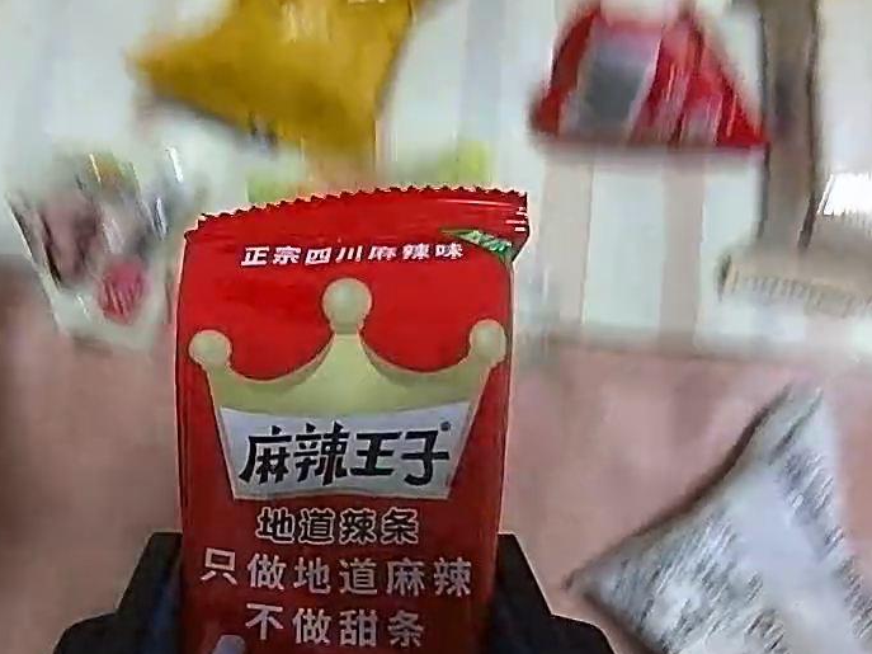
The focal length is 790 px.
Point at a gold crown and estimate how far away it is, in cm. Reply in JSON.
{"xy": [347, 381], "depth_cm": 10.5}
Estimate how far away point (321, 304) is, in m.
0.107
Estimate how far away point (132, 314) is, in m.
0.267
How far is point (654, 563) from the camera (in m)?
0.220
